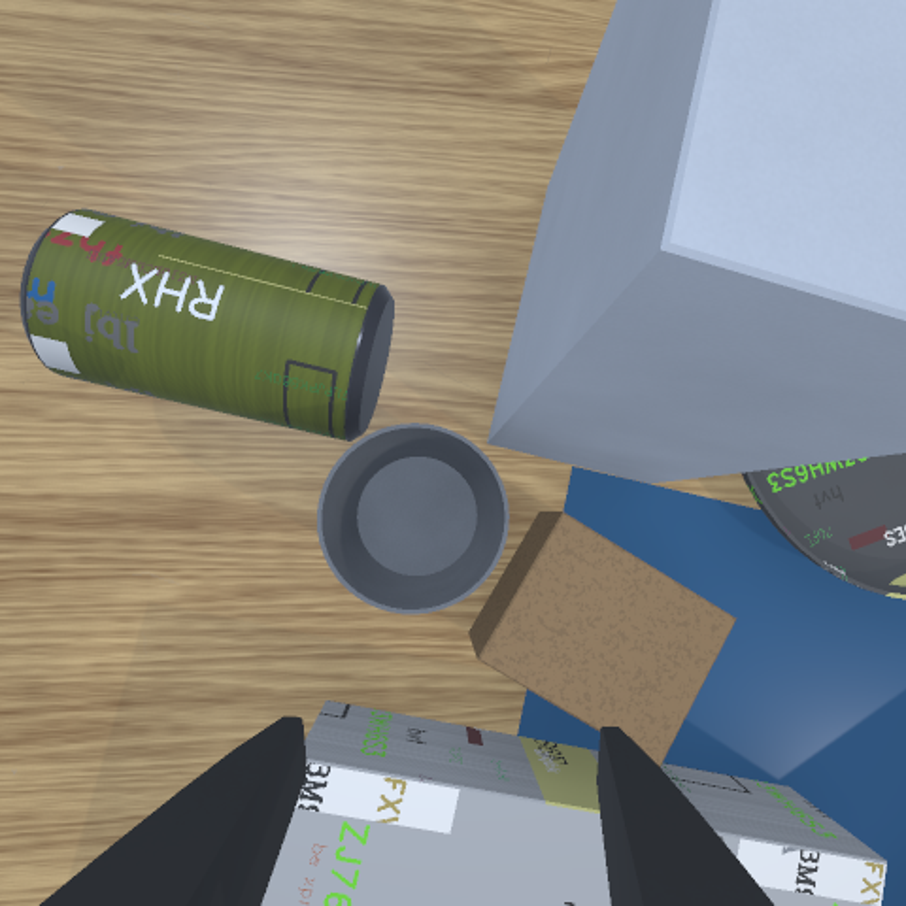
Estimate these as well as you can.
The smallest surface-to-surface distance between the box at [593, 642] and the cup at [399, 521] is 15mm.
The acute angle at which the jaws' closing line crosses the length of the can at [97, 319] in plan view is 11 deg.
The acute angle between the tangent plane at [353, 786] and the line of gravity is 90 deg.
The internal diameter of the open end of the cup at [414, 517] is 63mm.
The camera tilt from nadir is 6 deg.
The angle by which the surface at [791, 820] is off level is 90 deg.
